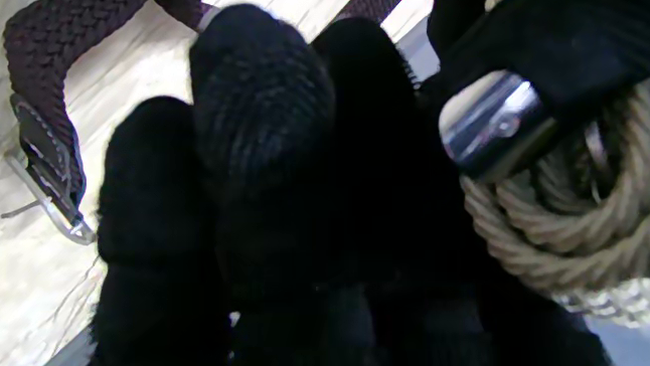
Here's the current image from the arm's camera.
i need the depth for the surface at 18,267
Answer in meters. 0.320 meters
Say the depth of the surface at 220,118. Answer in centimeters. 7.9 centimeters
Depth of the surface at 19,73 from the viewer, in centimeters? 20.9 centimeters
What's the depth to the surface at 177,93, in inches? 12.4 inches
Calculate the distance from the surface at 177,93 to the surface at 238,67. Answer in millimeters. 247 millimeters
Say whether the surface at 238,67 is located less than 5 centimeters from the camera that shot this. No
